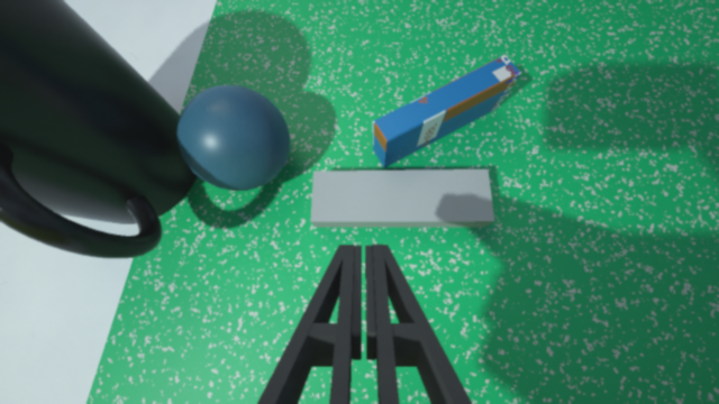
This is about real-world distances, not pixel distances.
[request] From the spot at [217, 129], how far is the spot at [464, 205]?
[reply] 12.9 centimetres
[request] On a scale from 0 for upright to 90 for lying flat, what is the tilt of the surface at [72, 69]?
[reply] 1 degree
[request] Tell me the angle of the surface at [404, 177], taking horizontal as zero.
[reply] 0 degrees
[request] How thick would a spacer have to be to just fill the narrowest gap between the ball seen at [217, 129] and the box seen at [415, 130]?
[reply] 4.7 centimetres
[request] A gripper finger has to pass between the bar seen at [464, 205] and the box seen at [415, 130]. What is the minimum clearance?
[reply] 0.8 centimetres
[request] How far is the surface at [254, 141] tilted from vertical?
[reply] 40 degrees
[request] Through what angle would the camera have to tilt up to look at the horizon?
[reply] 73 degrees
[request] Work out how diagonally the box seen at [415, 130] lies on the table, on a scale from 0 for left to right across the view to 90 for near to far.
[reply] 28 degrees
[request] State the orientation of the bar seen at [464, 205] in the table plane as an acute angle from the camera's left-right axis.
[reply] 1 degree
